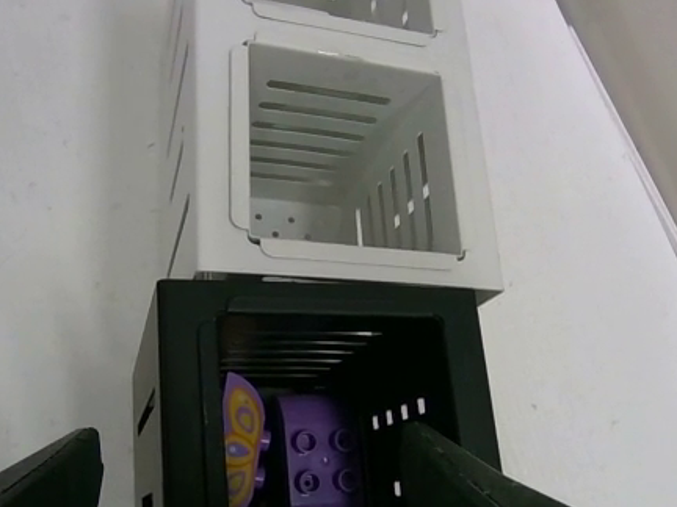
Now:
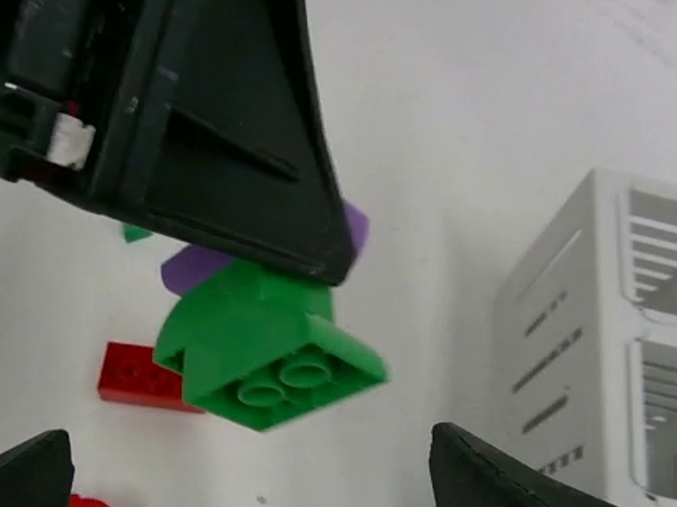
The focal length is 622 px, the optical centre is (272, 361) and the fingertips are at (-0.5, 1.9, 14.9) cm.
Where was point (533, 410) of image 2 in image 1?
[172, 174]
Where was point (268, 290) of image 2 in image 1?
out of view
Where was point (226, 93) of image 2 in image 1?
out of view
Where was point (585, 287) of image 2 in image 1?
out of view
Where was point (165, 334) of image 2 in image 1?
out of view
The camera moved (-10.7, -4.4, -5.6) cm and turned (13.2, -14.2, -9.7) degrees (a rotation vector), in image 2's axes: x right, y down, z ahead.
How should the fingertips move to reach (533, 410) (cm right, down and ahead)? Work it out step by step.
In image 1: (172, 174)
Lens distortion: small
Without the rotation = (172, 174) rotated by (-13.2, 14.2, 9.7) degrees = (348, 322)
Disparity in x = 348 - 533 = -185 px
Pixels from centre = 348 - 272 = 76 px
Depth = (focal length × move right - pixels from centre × move ahead) / disparity = (622 × (-10.7) - 76 × (-5.6)) / (-185) = (-6655.4 - (-425.6)) / (-185) = -6229.8 / (-185) = 33.7 cm
Right of the camera = (x - centre x) × depth / focal length = (533 - 272) × 33.7 / 622 = 14.1 cm
Down from the camera = (y - centre y) × depth / focal length = (410 - 361) × 33.7 / 622 = 2.7 cm
From the fingertips = (right, down, depth) - fingertips = (14.1, 2.7, 33.7) - (-0.5, 1.9, 14.9) = (14.6, 0.8, 18.8) cm
Between the fingers? no
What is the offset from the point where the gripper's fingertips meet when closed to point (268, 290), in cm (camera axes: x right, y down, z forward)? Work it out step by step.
In image 1: out of view, so can't triangulate
Estimated depth ≈ 17.1 cm
Right of the camera = (x - centre x) × depth / focal length = (268 - 272) × 17.1 / 622 = -0.1 cm
Down from the camera = (y - centre y) × depth / focal length = (290 - 361) × 17.1 / 622 = -2.0 cm
From the fingertips = (right, down, depth) - fingertips = (-0.1, -2.0, 17.1) - (-0.5, 1.9, 14.9) = (0.4, -3.9, 2.2) cm
Between the fingers? no
